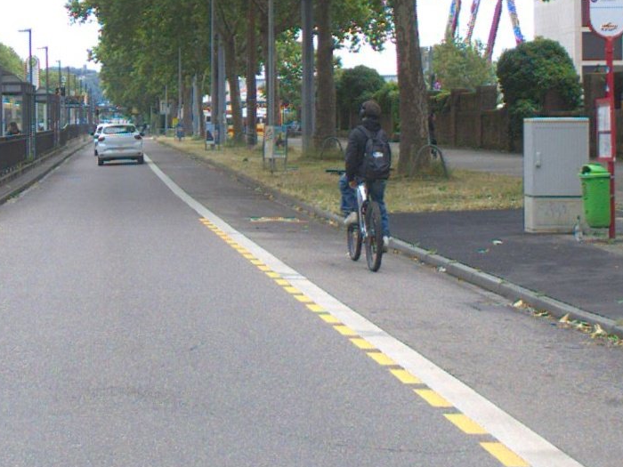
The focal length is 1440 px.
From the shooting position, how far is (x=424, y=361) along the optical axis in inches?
395

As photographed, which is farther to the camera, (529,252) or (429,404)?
(529,252)

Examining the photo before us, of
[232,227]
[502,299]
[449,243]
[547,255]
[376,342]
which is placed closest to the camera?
[376,342]

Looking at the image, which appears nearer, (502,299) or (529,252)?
(502,299)

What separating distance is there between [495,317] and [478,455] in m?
5.74

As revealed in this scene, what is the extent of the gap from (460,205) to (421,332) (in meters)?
13.6

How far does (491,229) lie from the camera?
20.7 meters

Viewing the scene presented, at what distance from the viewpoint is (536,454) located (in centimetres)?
741

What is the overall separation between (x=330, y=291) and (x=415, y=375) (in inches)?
195

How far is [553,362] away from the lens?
33.5ft

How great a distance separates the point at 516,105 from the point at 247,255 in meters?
39.2

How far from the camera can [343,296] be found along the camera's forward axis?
13994 mm

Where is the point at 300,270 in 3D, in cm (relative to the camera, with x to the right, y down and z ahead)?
(-13, 40, 1644)

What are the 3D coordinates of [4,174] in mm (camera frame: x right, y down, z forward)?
(-7747, -1378, 35734)

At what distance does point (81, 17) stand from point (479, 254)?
43183 mm

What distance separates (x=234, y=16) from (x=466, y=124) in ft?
54.8

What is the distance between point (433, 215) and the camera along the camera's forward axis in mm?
23837

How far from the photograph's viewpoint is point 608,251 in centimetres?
1717

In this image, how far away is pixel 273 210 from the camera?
27204 millimetres

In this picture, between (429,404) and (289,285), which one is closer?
(429,404)

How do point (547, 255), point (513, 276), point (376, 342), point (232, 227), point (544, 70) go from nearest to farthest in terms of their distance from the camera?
1. point (376, 342)
2. point (513, 276)
3. point (547, 255)
4. point (232, 227)
5. point (544, 70)

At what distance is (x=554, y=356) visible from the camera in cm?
1056

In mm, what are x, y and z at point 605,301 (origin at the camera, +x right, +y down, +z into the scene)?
(2550, 556, 13126)
